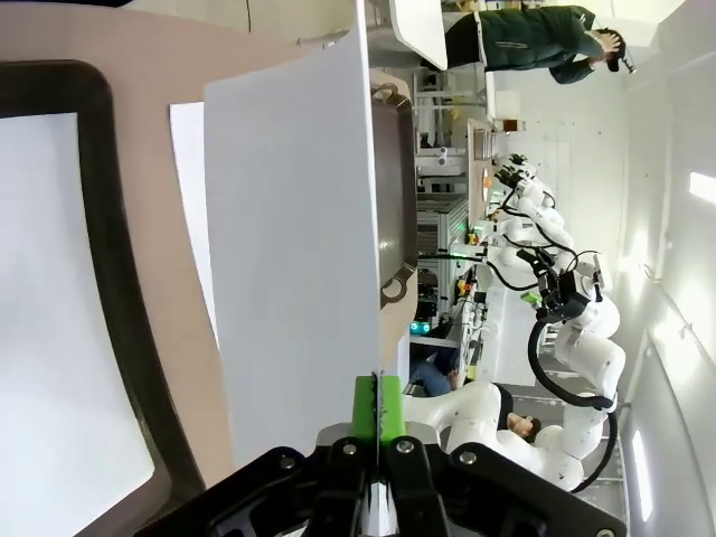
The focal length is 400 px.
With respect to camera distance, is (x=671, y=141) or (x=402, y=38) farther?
(x=671, y=141)

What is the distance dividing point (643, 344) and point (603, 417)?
3794 mm

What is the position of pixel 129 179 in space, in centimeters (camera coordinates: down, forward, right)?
(-8.3, 27.0, -18.2)

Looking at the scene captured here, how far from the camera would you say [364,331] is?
162 mm

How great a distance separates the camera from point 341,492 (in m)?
0.08

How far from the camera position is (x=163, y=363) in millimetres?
318

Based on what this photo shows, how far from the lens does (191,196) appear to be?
0.34m

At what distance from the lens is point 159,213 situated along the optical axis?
303 mm

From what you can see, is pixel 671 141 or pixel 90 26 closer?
pixel 90 26

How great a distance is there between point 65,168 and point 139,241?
89 millimetres

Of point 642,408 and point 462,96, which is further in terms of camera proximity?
point 462,96

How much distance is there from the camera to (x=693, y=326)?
2.56 m

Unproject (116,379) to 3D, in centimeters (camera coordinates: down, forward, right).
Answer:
(7.2, 26.6, -19.0)

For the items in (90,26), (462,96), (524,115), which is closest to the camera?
(90,26)

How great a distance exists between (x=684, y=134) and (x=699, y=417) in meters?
2.45

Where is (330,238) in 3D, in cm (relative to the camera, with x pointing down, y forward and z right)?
(-1.9, 16.3, -1.3)

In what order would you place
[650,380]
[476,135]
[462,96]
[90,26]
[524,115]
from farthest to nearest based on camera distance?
1. [524,115]
2. [462,96]
3. [650,380]
4. [476,135]
5. [90,26]

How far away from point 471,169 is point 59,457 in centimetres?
221.4

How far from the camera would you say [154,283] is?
306 mm

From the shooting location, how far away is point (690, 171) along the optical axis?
2.60 m

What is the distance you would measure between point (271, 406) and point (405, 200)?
730 mm

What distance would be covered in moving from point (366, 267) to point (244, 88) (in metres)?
0.11

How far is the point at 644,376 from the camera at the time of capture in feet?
11.62
